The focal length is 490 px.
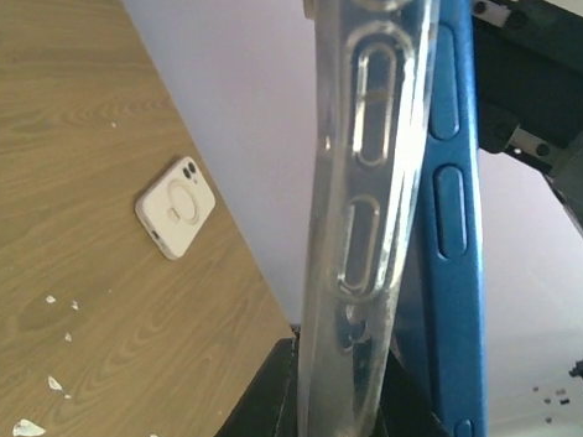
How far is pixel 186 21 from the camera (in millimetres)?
702

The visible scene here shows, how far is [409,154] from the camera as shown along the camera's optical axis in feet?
0.193

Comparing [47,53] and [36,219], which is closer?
[36,219]

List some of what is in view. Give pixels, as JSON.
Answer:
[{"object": "clear phone case", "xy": [368, 139]}]

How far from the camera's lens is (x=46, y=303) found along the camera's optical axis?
0.377 meters

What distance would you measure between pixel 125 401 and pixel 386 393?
1.283ft

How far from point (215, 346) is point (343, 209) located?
1.717 ft

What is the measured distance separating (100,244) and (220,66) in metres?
0.364

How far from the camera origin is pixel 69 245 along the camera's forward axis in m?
0.418

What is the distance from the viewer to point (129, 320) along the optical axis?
1.473 feet

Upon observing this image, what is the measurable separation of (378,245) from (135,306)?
43.6 centimetres

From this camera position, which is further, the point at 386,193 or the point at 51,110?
the point at 51,110

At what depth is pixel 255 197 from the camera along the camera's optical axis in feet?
2.494

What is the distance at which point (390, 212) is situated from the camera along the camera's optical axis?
2.36 inches

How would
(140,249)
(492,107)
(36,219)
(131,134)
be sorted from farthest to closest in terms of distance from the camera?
(131,134), (140,249), (36,219), (492,107)

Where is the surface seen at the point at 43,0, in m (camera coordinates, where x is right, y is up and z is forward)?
(-0.255, 0.225, 0.506)

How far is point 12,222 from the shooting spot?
37.6 centimetres

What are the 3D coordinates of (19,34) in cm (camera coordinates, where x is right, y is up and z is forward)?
(-25.0, 17.0, 45.5)
